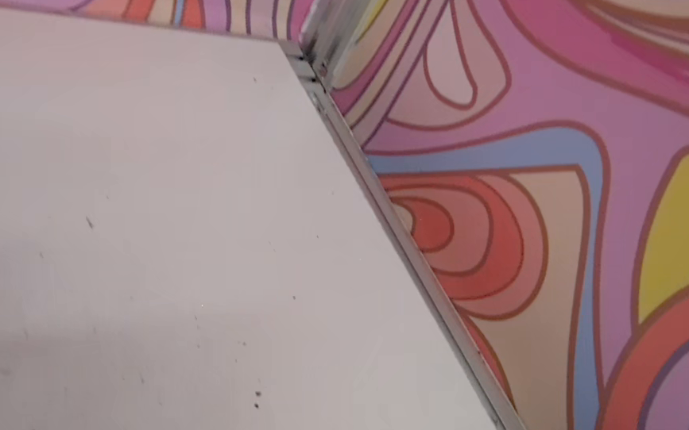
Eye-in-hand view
- For this image, determine the depth of the surface at (281, 397). No need to be exact. Reply in plain English.
- Looking through the camera, the surface at (281, 397) is about 11 inches away.
- Say the depth of the surface at (145, 181). No need to be exact. Reply in plain English.
- By my estimate, the surface at (145, 181) is 13 inches from the camera.
- Could you figure out which of the surface at (390, 32) and the surface at (683, 80) is farther away? Reply in plain English.
- When the surface at (390, 32) and the surface at (683, 80) are compared by camera distance, the farther is the surface at (390, 32).
